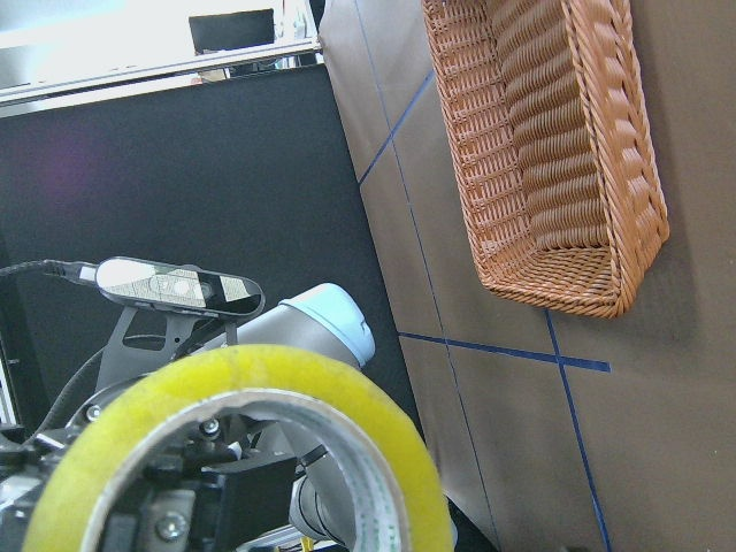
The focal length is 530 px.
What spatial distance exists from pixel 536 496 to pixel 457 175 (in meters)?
0.483

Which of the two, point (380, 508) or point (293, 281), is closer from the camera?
point (380, 508)

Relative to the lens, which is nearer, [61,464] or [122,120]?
[61,464]

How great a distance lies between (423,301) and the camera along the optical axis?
1.061 meters

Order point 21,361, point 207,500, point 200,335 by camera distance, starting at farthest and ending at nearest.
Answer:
point 21,361 → point 200,335 → point 207,500

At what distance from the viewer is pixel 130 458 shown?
139 millimetres

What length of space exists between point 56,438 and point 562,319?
475 mm

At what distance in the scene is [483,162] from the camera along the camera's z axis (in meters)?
0.555

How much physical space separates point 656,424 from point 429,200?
516mm

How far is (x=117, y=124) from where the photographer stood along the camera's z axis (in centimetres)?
130.0

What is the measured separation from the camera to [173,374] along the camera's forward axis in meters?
0.151

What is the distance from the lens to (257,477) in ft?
0.601

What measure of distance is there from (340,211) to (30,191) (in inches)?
29.19

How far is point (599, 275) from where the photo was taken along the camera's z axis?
1.378ft

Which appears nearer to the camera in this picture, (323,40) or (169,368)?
(169,368)

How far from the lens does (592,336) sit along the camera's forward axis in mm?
518

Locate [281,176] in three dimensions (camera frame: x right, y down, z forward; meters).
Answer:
(-0.225, -0.250, 1.359)

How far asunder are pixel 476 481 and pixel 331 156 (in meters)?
0.846

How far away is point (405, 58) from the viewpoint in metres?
0.822

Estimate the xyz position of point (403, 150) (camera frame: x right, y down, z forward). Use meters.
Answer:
(0.060, -0.222, 0.949)

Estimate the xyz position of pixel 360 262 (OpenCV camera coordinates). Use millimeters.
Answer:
(-23, -30, 1379)

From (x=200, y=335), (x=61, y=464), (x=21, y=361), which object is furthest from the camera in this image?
(x=21, y=361)

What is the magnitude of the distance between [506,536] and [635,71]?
82.3 cm
